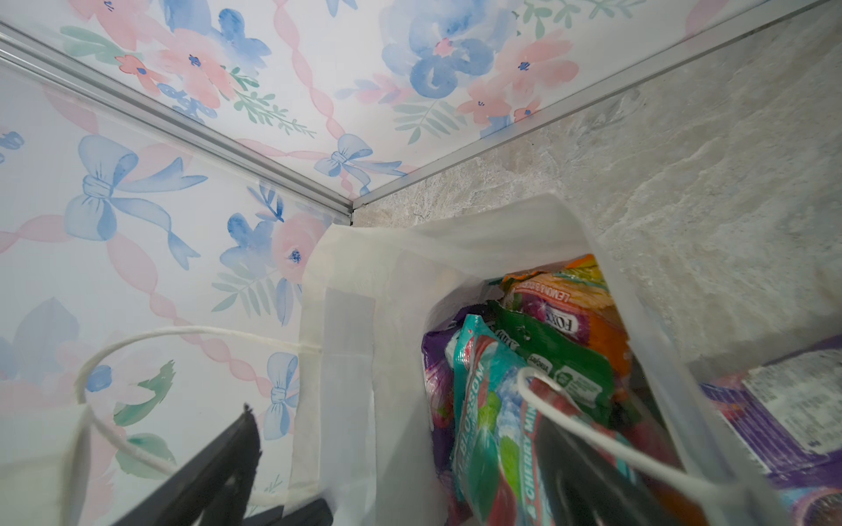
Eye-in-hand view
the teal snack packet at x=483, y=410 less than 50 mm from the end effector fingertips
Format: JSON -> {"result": false}
